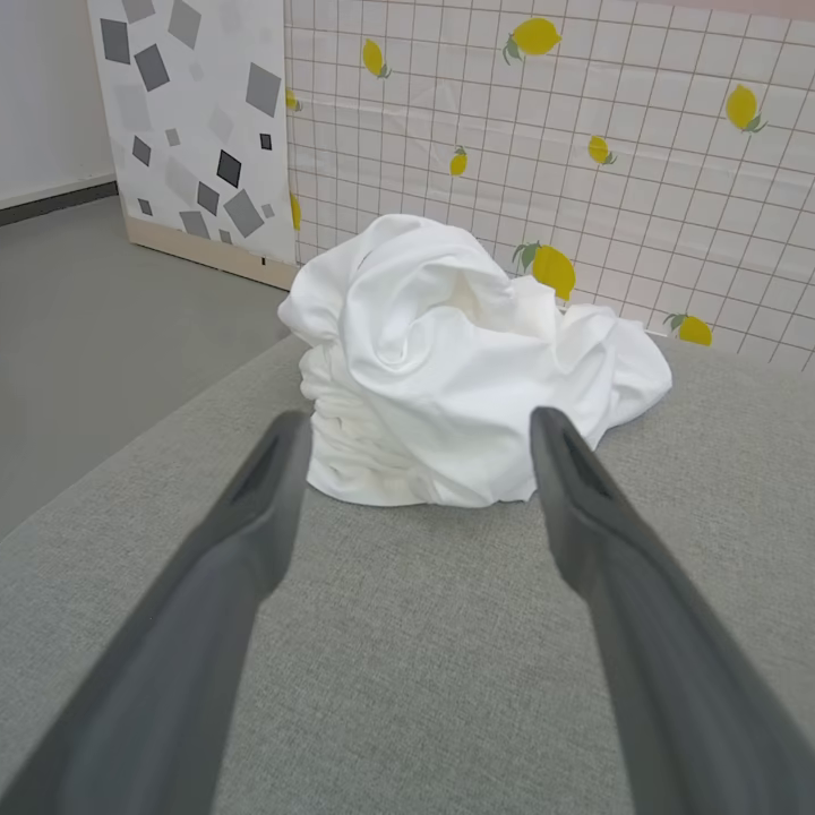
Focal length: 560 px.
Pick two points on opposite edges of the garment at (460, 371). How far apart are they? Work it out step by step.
True size ≈ 12.6 cm
Endpoints: (390, 505), (510, 279)
Size in the image = √((510 - 390)² + (505 - 279)²) = 256 px
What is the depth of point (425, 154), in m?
0.966
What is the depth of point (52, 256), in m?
1.398
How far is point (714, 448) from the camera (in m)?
0.332
